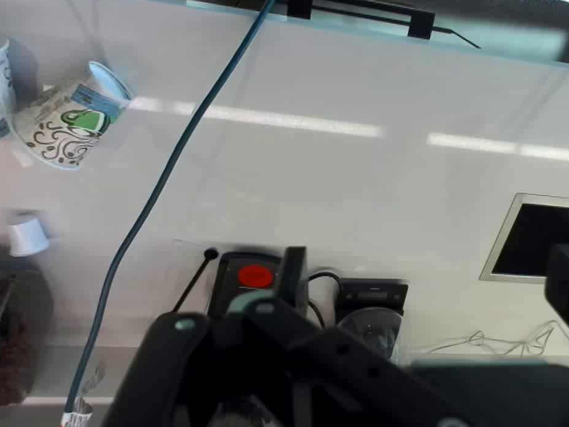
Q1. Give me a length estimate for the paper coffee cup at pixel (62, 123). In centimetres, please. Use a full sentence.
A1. In the real world, the longest dimension of the paper coffee cup at pixel (62, 123) is about 13.1 centimetres.

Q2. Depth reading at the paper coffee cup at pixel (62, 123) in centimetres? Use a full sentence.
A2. The distance between the lens and the paper coffee cup at pixel (62, 123) is 50.8 centimetres.

